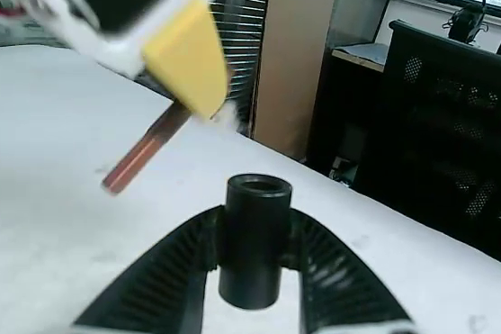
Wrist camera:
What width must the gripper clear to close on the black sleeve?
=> 2.1 centimetres
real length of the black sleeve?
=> 4.1 centimetres
